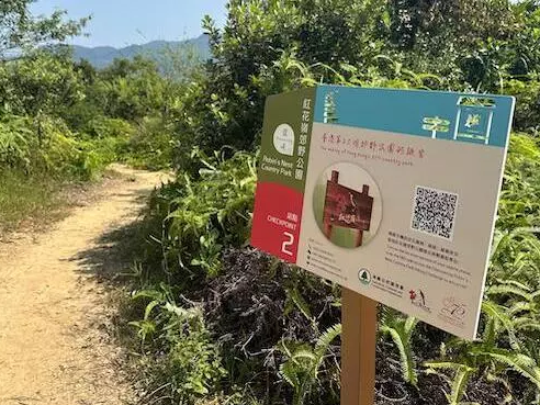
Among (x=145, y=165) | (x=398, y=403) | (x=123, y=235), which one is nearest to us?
(x=398, y=403)

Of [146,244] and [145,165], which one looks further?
[145,165]

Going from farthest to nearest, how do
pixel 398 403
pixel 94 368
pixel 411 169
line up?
pixel 94 368, pixel 398 403, pixel 411 169

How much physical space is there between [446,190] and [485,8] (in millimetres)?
5414

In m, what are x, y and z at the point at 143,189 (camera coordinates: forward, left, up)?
(8.62, 1.79, 0.19)

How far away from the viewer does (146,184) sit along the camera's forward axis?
8.99 metres

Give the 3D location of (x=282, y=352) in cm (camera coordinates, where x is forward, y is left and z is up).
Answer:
(291, -6, -71)

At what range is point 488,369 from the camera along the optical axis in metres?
2.59

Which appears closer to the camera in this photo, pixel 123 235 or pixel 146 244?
pixel 146 244

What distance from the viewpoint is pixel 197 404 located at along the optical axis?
2.85m

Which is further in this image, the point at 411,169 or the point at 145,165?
the point at 145,165

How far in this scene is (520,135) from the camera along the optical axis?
4.31 m

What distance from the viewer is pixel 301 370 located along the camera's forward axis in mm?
2704

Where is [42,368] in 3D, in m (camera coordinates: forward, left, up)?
(3.27, 1.24, -0.90)

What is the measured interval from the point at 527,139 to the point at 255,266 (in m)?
2.12

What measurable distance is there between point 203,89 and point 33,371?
300 cm

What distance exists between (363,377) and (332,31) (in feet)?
12.6

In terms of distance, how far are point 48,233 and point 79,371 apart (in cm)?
279

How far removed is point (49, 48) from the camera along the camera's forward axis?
509 inches

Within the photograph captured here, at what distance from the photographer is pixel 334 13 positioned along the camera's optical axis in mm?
5188

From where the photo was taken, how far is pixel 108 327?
3717 millimetres

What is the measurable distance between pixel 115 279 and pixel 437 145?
337 cm

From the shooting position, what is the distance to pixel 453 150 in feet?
5.26
